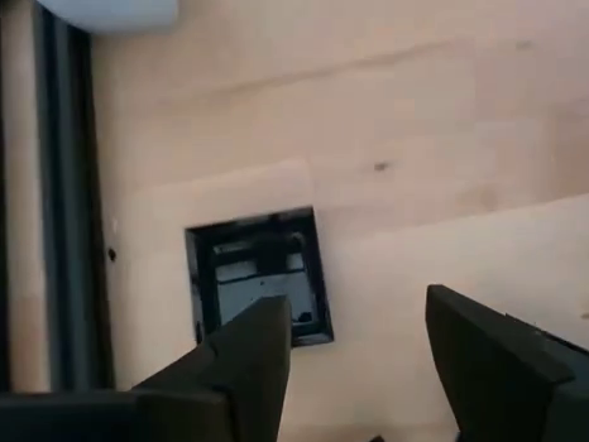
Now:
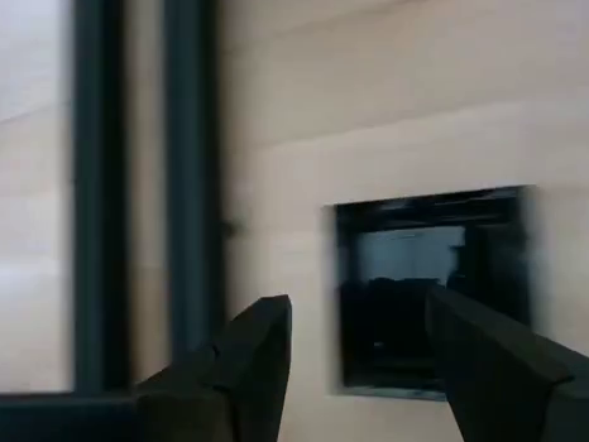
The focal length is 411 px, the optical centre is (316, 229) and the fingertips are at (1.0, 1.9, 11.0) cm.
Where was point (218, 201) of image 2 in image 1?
[98, 229]
